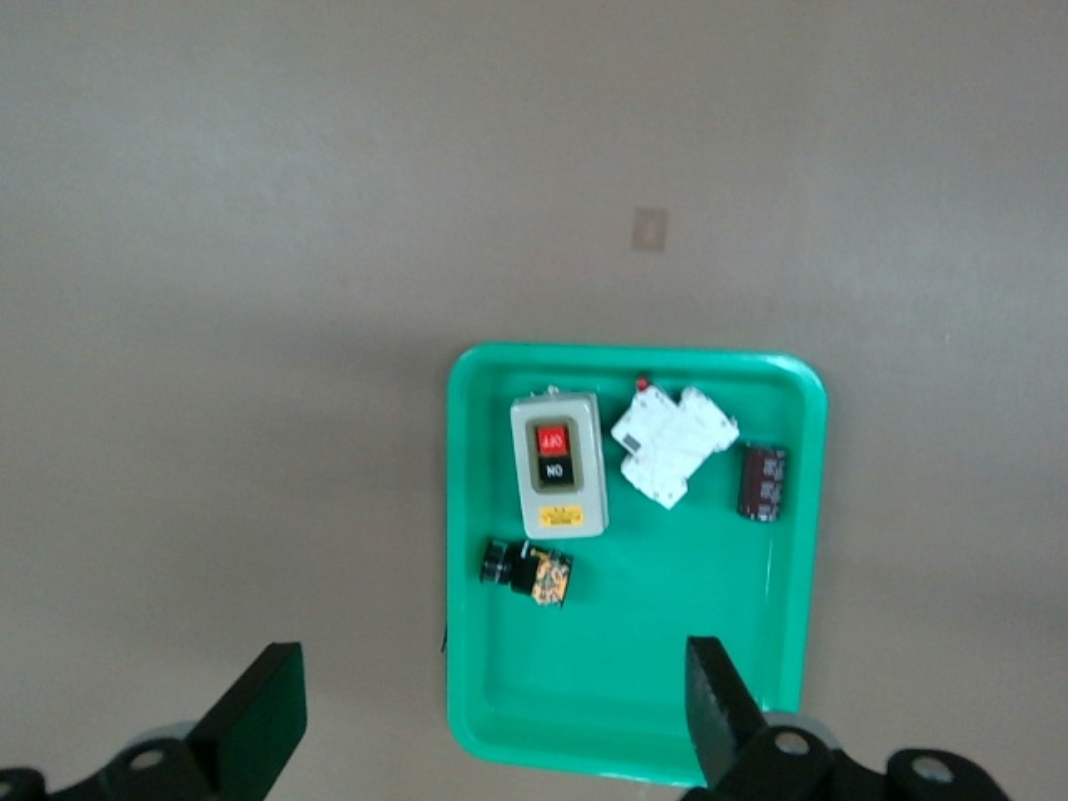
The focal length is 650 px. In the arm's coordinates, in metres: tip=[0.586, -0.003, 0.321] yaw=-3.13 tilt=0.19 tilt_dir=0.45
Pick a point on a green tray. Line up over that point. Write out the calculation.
Green tray: pixel (785, 391)
Going straight down, the gripper lands at: (596, 429)
Error right in the image ~ 0.127 m
Error up in the image ~ 0.022 m
Image right, in the arm's axes = (cos(yaw), sin(yaw)) = (cos(-3.13), sin(-3.13)) = (-1.000, -0.012)
Image up, in the arm's axes = (-sin(yaw), cos(yaw)) = (0.012, -1.000)
Move = error right * image right + error up * image up = 0.127 * (-1.000, -0.012) + 0.022 * (0.012, -1.000) = (-0.127, -0.024) m
New position = tip + move = (0.586, -0.003) + (-0.127, -0.024) = (0.459, -0.027) m
Distance to move = sqrt((-0.127)**2 + (-0.024)**2) = 0.129 m
Already lined up (within 0.02 m)? 0.129 >= 0.02, so no
